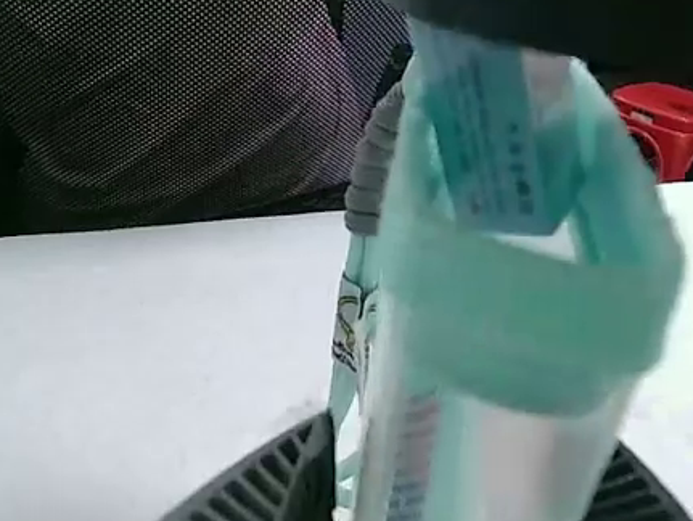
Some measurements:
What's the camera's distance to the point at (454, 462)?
Roughly 9.2 centimeters.
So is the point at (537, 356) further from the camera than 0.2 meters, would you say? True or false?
False.
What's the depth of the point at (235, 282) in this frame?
Roughly 33.5 centimeters.
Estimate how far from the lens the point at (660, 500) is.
Roughly 10.2 centimeters.
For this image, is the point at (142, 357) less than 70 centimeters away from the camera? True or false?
True.
